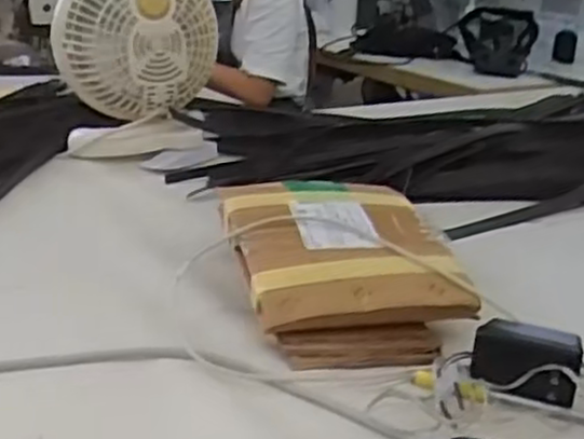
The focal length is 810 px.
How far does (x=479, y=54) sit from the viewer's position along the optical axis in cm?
185.3

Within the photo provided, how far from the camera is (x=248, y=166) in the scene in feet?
3.419

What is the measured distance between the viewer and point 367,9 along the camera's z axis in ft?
7.825

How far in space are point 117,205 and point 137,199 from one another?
0.029 metres

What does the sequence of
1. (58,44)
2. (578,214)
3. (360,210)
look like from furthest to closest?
(58,44) > (578,214) > (360,210)

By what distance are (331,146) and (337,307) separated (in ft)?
1.513

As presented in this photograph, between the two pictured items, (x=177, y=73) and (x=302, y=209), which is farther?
(x=177, y=73)

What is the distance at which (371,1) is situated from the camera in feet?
7.752

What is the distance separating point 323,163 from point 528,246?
0.896ft

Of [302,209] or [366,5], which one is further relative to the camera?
[366,5]

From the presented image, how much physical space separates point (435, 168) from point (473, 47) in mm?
904

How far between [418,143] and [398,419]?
0.571 meters

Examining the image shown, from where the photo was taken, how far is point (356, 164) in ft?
3.333

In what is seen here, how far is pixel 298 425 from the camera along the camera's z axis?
561 millimetres

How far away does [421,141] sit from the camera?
1.081m

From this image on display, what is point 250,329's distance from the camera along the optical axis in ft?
2.136

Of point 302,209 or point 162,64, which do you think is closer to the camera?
point 302,209

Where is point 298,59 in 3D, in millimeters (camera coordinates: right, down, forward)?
(15, -372, 1878)

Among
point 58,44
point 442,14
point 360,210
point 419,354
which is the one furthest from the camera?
point 442,14

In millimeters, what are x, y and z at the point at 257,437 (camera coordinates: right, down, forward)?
(-23, 148, 546)

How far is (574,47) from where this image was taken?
6.768 ft

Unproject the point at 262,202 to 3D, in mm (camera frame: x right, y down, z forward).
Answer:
(-28, -17, 771)

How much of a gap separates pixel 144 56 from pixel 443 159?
0.414 metres
